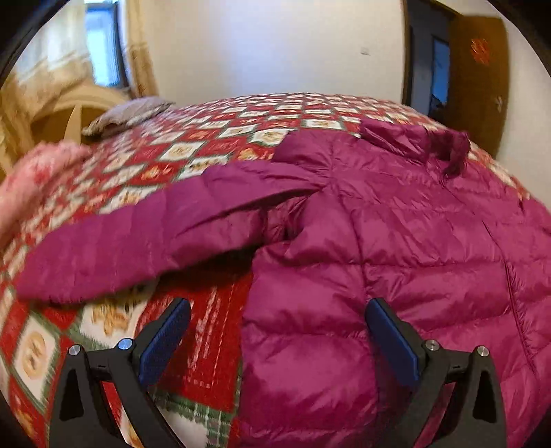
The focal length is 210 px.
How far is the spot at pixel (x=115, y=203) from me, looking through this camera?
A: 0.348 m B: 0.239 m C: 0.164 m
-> B
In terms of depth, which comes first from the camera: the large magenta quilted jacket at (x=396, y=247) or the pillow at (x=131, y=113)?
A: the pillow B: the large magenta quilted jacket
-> B
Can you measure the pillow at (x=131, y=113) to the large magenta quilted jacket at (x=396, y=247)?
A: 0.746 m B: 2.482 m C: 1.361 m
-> C
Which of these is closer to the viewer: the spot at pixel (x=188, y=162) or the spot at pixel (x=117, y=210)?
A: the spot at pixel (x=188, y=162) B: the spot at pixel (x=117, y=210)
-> B
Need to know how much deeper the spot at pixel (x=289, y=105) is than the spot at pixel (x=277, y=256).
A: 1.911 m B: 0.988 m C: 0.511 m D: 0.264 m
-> C
